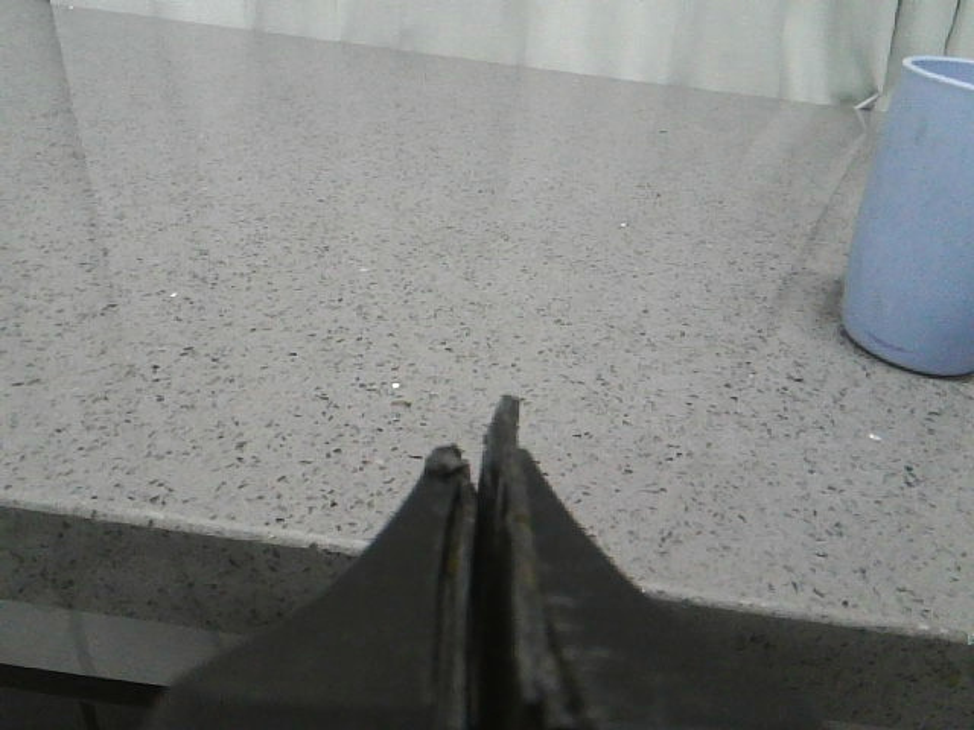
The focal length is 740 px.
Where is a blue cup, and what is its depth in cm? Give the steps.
Pixel: (907, 303)
Edge pixels: (907, 58), (907, 367)
Size in pixels = 367 − 58 = 309 px
Physical size ≈ 11.4 cm
Depth = focal length × physical size / size in pixels = 740 × 11.4 / 309 = 27.3 cm
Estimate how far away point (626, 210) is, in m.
0.415
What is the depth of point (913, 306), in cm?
28.0
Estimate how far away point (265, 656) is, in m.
0.063
